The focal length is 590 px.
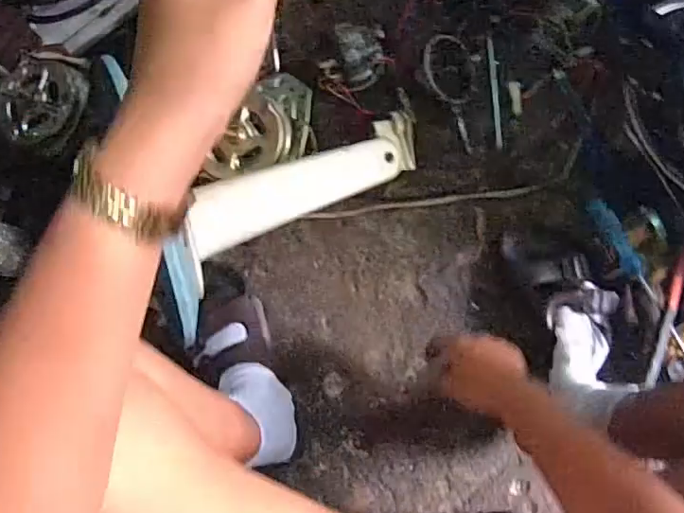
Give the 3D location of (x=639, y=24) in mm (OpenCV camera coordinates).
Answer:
(394, -328, 679)

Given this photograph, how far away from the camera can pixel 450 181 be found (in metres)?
0.74

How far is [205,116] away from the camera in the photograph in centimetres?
21.6

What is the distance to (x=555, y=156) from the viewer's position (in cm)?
72.1

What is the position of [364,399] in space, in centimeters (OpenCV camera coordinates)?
(2.7, 17.7, 71.1)

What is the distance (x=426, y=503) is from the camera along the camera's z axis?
0.69m

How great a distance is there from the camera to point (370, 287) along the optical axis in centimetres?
72.9

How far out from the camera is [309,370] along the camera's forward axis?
723 millimetres

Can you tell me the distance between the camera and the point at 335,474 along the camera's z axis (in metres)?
0.70

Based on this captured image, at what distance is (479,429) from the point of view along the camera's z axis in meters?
0.70

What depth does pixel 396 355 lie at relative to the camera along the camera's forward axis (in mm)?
715

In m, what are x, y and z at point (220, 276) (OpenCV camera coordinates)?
(-0.148, 0.023, 0.705)
